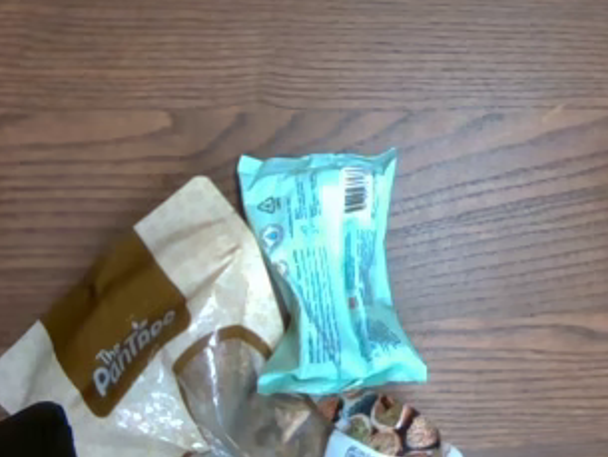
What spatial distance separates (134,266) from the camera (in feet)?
1.10

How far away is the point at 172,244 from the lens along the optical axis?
33.3 cm

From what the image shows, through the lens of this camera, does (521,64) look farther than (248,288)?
Yes

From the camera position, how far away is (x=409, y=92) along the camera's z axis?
1.201 ft

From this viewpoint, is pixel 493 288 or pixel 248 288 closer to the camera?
pixel 248 288

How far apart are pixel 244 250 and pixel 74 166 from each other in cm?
10.6

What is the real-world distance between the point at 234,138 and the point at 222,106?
0.062ft

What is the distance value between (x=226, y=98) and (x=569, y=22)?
0.681 feet

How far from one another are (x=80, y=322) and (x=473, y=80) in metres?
0.25

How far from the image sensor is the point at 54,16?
0.37 metres

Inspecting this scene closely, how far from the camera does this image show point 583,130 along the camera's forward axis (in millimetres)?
365

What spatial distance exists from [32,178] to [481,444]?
0.28m

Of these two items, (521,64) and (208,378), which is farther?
(521,64)

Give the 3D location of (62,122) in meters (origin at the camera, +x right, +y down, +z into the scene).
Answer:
(-0.126, -0.056, 0.366)

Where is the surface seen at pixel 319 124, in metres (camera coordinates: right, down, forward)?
(0.010, -0.058, 0.365)

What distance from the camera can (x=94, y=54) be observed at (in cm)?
36.7

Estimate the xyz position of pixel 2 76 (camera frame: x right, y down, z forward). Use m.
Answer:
(-0.157, -0.080, 0.367)

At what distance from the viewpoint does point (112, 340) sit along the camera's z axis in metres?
0.33

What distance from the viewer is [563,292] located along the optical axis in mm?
360

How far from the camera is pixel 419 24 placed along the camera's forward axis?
0.37 metres

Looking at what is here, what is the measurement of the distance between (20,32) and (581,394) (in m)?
0.37
